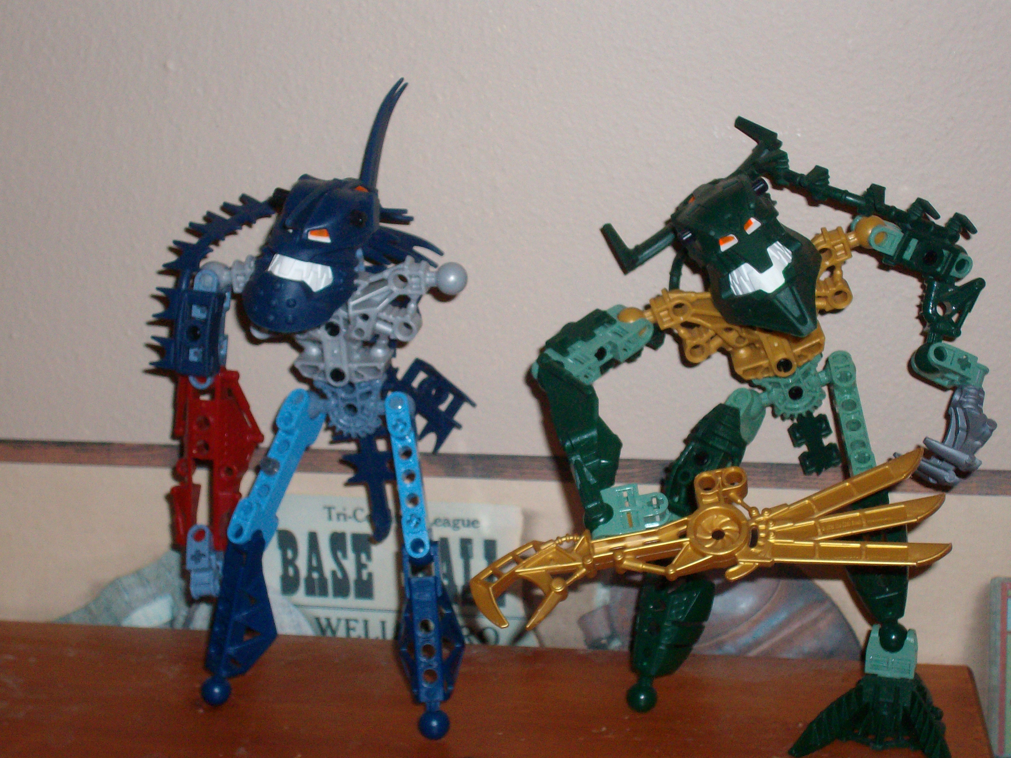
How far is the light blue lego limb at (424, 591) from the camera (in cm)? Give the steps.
Edges: (386, 421), (448, 720)
Actual size ~ 9.9 cm
Apparent size = sqrt((448 - 386)**2 + (720 - 421)**2) = 305 px
Focal length ~ 1900 px
Distance from the camera = focal length * actual size / apparent size = 1900 * 9.9 / 305 = 61.7 cm
